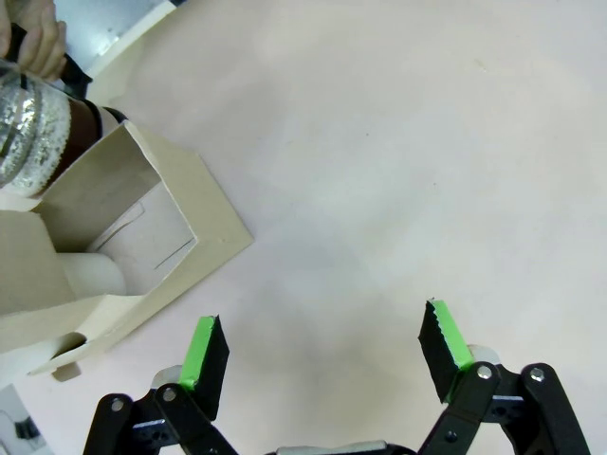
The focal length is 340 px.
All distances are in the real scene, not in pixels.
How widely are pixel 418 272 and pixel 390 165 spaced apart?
0.078 metres

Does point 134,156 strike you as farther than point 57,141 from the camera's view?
Yes

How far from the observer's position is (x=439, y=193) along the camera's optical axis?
0.230 m

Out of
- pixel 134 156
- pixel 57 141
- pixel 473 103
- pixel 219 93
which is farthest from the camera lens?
pixel 219 93

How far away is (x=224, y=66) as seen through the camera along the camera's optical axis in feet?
0.850

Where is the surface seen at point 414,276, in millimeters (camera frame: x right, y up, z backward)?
(77, -30, -229)

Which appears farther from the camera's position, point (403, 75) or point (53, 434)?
point (53, 434)

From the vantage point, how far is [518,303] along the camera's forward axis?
21.6cm

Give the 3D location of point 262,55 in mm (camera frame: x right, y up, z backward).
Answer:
(-34, 145, -255)

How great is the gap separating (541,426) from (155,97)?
0.328 metres

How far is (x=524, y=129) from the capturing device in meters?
0.221

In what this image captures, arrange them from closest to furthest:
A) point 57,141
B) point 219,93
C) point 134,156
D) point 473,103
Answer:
point 57,141, point 134,156, point 473,103, point 219,93

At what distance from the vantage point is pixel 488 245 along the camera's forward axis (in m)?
0.223

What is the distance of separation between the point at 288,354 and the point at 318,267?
0.068 meters

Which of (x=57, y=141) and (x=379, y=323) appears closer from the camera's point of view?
(x=57, y=141)

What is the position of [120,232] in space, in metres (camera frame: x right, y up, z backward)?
(-0.155, 0.000, -0.265)

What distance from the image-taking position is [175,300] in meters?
0.254

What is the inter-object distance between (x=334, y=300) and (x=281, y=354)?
0.184 feet

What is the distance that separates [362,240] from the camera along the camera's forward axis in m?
0.236

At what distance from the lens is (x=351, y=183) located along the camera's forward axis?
0.239 m

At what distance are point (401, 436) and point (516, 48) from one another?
1.084 ft

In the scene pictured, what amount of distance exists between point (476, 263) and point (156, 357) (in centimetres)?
26.0

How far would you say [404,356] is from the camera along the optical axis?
8.95 inches
